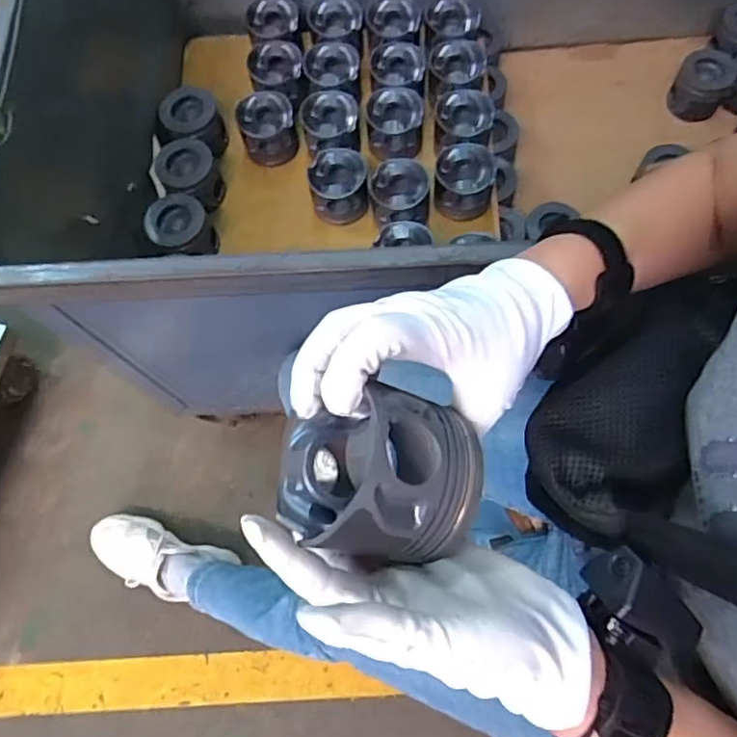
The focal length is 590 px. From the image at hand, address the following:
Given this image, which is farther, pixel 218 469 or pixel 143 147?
pixel 218 469

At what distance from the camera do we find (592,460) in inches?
13.26

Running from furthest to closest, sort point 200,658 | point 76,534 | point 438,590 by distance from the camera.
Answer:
1. point 76,534
2. point 200,658
3. point 438,590

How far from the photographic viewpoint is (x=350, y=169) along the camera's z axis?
89.2 centimetres

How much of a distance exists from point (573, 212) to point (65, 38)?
87.9 cm

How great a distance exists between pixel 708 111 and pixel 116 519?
4.036ft

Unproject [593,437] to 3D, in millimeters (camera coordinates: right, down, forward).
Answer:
(133, 41, 347)

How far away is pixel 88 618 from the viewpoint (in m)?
1.04

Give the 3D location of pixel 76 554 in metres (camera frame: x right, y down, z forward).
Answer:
(-0.537, 0.342, 1.098)

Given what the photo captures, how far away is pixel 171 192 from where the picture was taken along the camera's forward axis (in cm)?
87.7

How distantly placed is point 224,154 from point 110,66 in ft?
0.99

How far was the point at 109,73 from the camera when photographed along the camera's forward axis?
1.05m

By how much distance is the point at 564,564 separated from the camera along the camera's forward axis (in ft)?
1.63

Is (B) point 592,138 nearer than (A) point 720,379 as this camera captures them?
No

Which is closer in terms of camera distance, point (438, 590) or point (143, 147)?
point (438, 590)

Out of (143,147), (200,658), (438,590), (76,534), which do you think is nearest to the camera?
(438,590)

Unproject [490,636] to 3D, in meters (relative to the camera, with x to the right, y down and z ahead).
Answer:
(0.052, 0.114, 0.252)

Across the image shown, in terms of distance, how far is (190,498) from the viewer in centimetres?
108.3

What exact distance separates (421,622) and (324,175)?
0.77 meters

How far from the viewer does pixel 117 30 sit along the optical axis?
1008mm

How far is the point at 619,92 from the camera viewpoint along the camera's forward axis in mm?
1063

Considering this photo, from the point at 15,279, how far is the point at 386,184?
54.5cm

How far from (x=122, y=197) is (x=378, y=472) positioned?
2.438ft
